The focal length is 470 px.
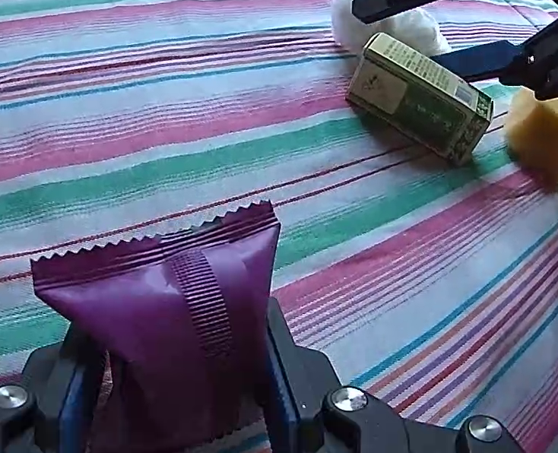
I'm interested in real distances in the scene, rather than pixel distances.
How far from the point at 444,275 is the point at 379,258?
0.099 ft

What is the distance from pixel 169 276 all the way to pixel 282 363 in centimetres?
3.1

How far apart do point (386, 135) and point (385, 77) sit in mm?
29

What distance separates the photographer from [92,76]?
0.19 m

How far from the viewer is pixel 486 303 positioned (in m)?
0.18

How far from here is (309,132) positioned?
0.21 meters

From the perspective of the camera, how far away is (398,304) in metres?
0.17

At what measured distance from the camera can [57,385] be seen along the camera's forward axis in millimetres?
81

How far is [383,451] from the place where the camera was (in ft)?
0.24

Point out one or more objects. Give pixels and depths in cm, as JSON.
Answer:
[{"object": "pouch", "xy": [172, 324], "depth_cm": 9.5}, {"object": "sheet", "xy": [58, 80], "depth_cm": 17.8}]

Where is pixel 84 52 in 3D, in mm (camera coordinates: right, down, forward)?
(-90, -82, 194)

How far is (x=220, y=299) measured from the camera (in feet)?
0.32

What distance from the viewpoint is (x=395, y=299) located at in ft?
0.55

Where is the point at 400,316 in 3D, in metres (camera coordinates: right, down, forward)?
(0.044, 0.032, 0.162)

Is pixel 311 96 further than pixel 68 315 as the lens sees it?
Yes

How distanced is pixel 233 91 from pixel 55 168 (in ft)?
0.31

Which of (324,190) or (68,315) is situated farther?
(324,190)

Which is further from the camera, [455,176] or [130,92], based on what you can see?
[455,176]
